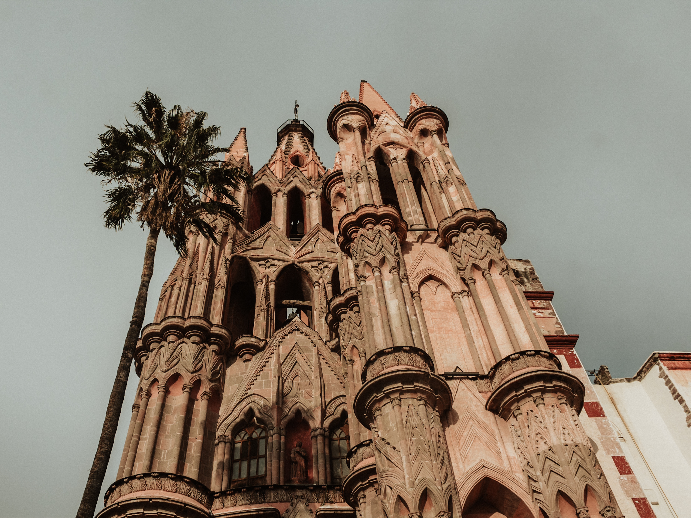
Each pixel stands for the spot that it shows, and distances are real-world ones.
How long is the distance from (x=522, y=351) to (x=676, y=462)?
746cm

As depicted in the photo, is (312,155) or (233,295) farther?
(312,155)

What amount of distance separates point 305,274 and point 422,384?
1508 centimetres

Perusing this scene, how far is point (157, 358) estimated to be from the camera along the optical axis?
21.4m

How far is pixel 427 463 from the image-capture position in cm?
1270

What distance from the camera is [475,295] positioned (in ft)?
56.7

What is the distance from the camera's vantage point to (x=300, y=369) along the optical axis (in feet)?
76.0

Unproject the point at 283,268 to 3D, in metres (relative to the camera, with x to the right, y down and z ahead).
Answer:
(-2.66, 0.38, 28.49)

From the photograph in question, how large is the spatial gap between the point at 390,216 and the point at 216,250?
10071 millimetres

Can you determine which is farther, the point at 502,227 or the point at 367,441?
the point at 502,227

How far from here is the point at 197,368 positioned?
2132cm

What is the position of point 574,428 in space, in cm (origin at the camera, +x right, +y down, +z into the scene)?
(456, 339, 1339)

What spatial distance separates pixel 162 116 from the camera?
66.1 feet

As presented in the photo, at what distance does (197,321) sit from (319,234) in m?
9.76

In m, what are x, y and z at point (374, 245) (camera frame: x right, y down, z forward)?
(0.79, -0.36, 17.99)

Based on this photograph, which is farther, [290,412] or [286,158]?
[286,158]

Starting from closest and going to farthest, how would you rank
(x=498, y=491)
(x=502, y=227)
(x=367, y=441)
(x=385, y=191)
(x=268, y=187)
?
1. (x=498, y=491)
2. (x=367, y=441)
3. (x=502, y=227)
4. (x=385, y=191)
5. (x=268, y=187)

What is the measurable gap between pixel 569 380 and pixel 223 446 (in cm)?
1095

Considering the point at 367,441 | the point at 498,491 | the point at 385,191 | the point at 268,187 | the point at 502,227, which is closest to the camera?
the point at 498,491

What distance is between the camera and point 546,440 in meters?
13.2

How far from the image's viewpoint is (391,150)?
23785mm

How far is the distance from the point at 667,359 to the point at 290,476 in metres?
12.0

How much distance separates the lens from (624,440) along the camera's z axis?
19105 mm
